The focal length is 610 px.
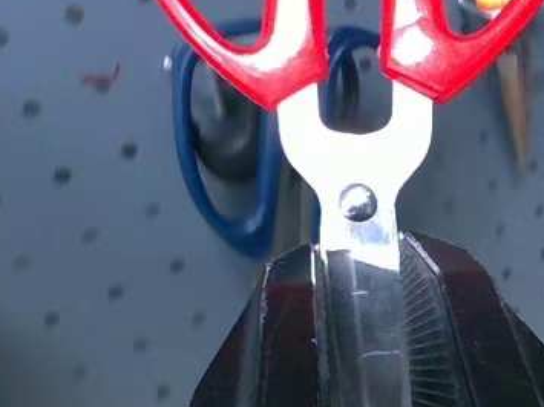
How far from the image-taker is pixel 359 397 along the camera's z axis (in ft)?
0.325

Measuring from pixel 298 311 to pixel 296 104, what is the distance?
0.040 meters

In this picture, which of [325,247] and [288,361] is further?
[325,247]

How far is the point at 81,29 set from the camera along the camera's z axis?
0.731 feet

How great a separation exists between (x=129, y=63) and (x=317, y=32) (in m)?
0.142

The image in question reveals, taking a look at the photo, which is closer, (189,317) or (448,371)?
(448,371)

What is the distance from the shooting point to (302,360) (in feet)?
0.223

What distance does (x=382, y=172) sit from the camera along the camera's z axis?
10.1 centimetres

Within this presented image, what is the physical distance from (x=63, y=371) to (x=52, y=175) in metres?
0.084

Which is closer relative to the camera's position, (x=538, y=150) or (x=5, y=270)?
(x=5, y=270)

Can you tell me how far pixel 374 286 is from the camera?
0.100m

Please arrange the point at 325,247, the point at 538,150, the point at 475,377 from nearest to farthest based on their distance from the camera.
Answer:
1. the point at 475,377
2. the point at 325,247
3. the point at 538,150

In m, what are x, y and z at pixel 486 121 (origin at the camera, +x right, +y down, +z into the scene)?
(0.100, -0.038, 0.276)

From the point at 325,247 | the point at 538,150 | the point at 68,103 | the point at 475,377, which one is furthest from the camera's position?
the point at 538,150

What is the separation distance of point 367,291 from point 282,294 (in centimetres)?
2.4

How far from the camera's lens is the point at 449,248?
0.090m

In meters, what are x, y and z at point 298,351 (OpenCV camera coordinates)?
(0.003, 0.017, 0.069)

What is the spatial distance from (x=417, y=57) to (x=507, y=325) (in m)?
0.049

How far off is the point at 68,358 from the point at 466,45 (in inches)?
8.39

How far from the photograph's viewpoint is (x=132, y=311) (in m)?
0.255

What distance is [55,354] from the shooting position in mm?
252

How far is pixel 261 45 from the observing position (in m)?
0.103

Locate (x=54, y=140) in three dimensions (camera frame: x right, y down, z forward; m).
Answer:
(-0.081, -0.024, 0.229)
